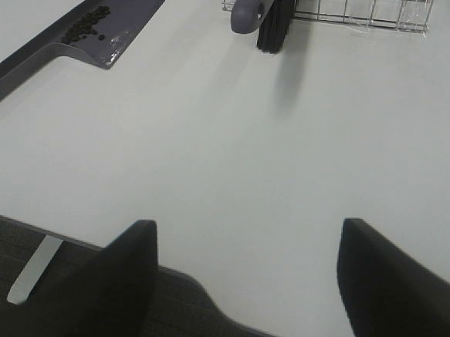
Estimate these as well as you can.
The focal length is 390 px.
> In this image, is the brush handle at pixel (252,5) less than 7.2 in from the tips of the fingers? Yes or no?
No.
